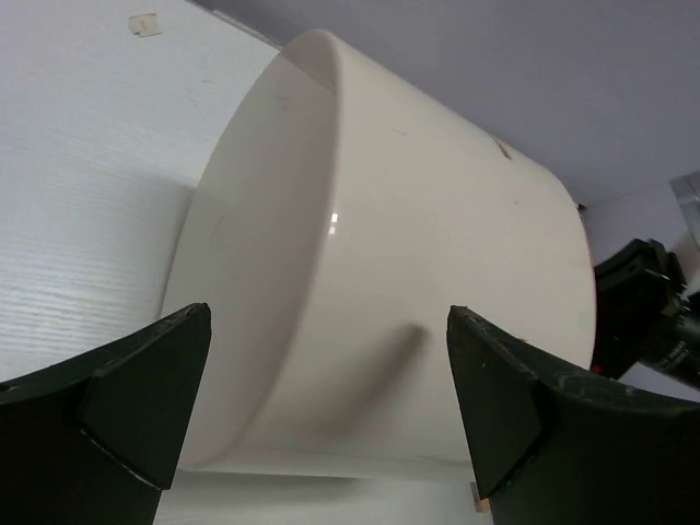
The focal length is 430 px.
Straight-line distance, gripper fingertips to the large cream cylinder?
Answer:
0.038 metres
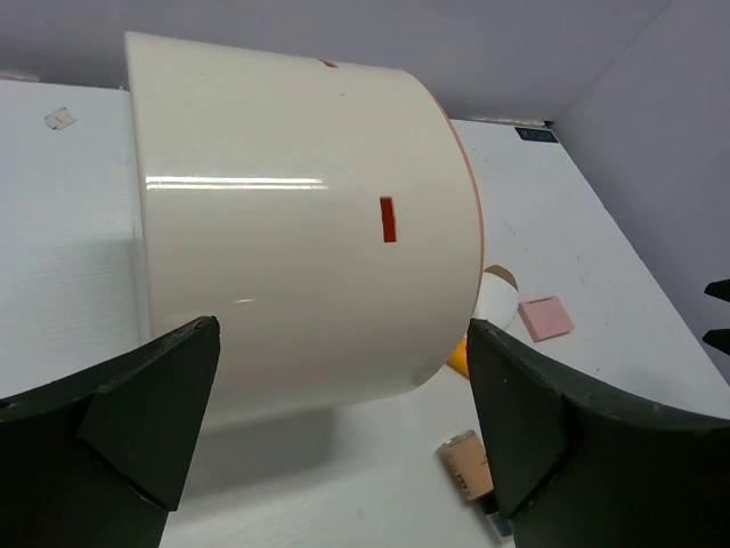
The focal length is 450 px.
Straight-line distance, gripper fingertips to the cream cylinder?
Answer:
0.070 metres
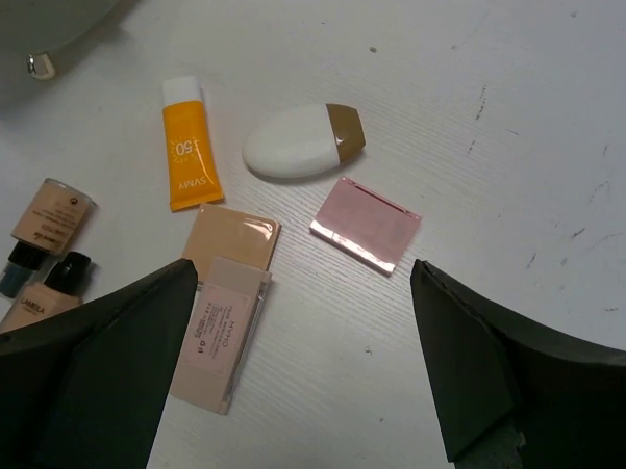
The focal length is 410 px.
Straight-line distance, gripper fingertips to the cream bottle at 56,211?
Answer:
0.256 metres
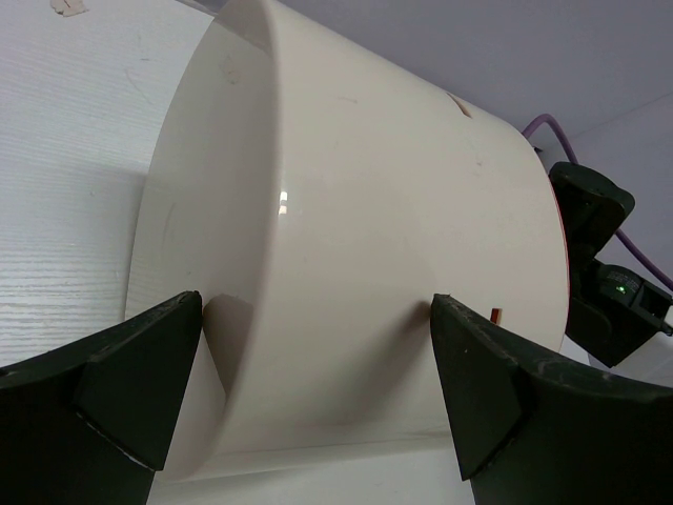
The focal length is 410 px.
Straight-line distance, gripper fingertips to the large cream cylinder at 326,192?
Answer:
0.044 metres
